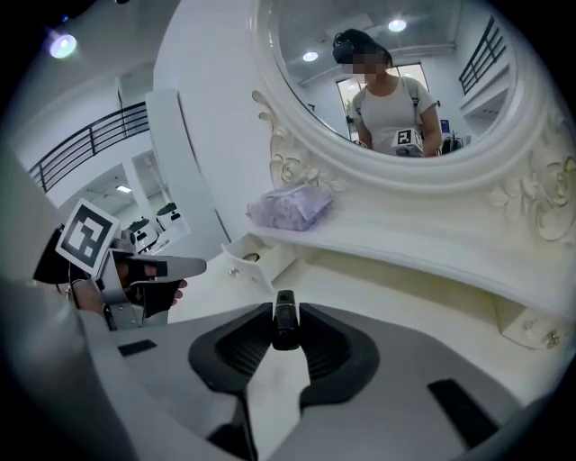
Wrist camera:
Q: How far is the black makeup tube at (285, 320) from where the picture was taken, in centimeters?
A: around 9.4 cm
Q: distance from camera to the spot at pixel (325, 185), in centimeters?
A: around 27.2 cm
Q: quick q: the spot at pixel (280, 231) under 10 cm from the cam? True or false?
A: false
Q: Is it more than 10 cm from the camera to the open drawer at (273, 259)? True or false?
A: true
Q: I want to know how far the spot at pixel (319, 153) is from the camera. (Unit: centimeters)
A: around 23.1 cm
Q: Could you figure out which of the spot at pixel (359, 286) and the spot at pixel (200, 307) is farther away?
A: the spot at pixel (200, 307)
